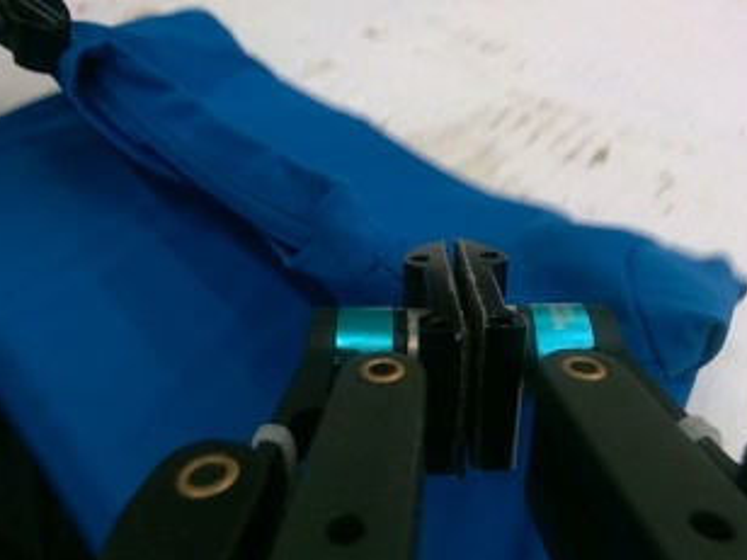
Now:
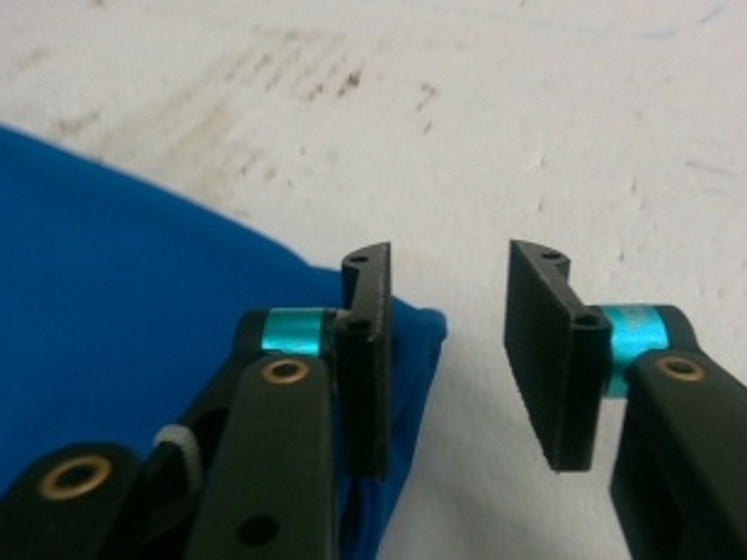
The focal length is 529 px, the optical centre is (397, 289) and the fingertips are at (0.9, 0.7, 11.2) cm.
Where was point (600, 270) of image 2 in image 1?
out of view
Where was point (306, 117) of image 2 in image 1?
[564, 174]
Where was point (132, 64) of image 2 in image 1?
[408, 91]
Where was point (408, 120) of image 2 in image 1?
[652, 198]
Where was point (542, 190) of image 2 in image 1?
out of view
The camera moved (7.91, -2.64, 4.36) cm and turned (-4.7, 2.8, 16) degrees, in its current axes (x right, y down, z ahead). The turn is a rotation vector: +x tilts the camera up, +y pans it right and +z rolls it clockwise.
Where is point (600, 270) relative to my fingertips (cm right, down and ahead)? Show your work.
Same point in image 1: out of view, so can't triangulate
Depth ~ 14.1 cm
Right of the camera = (x - centre x) * depth / focal length = (600 - 397) * 14.1 / 529 = 5.4 cm
Down from the camera = (y - centre y) * depth / focal length = (270 - 289) * 14.1 / 529 = -0.5 cm
From the fingertips = (right, down, depth) - fingertips = (5.4, -0.5, 14.1) - (0.9, 0.7, 11.2) = (4.5, -1.2, 2.9) cm
Between the fingers? no
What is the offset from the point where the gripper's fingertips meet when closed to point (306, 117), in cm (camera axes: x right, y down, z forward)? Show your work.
Same point in image 1: (564, 174)
Lens distortion: small
Corrected for the turn = (564, 174) rotated by (4.7, -2.8, -16) degrees = (496, 91)
Disparity in x = 496 - 306 = 190 px
Pixels from centre = 496 - 397 = 99 px
Depth = (focal length * move right - pixels from centre * move ahead) / disparity = (529 * 7.91 - 99 * 4.36) / 190 = (4184.39 - 431.64) / 190 = 3752.75 / 190 = 19.8 cm
Right of the camera = (x - centre x) * depth / focal length = (306 - 397) * 19.8 / 529 = -3.4 cm
Down from the camera = (y - centre y) * depth / focal length = (117 - 289) * 19.8 / 529 = -6.4 cm
From the fingertips = (right, down, depth) - fingertips = (-3.4, -6.4, 19.8) - (0.9, 0.7, 11.2) = (-4.3, -7.1, 8.6) cm
Between the fingers? no
